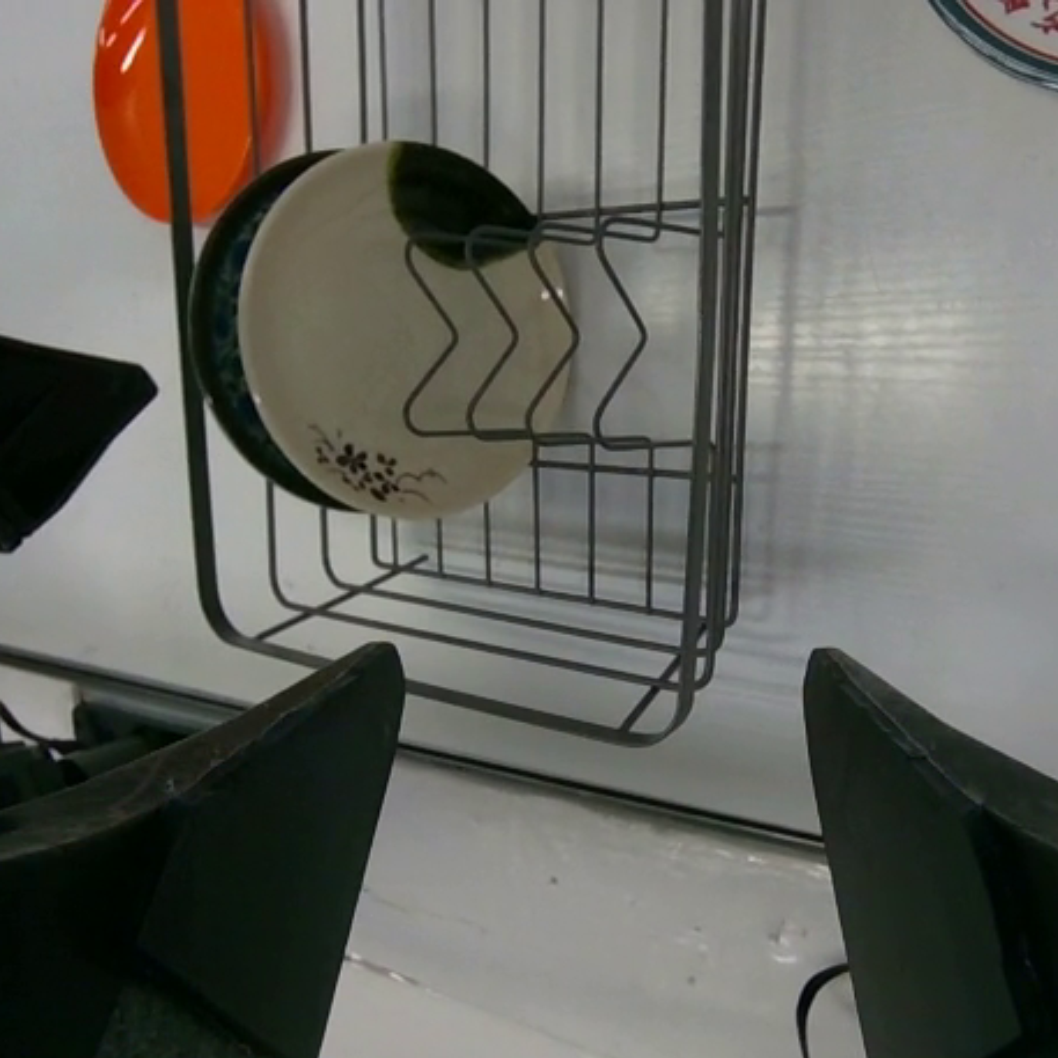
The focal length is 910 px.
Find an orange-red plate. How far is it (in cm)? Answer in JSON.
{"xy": [225, 116], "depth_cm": 50.6}
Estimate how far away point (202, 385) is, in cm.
34.4
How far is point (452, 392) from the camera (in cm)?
38.3
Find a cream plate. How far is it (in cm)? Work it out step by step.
Position in the image: (385, 357)
Edges: (405, 144), (405, 517)
Apparent span = 517 - 144 = 373 px
Actual span ≈ 14.7 cm
Depth = focal length · actual span / apparent span = 910 · 14.7 / 373 = 35.9 cm
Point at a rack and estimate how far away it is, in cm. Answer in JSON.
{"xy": [570, 607], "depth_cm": 44.6}
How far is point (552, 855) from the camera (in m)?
0.47
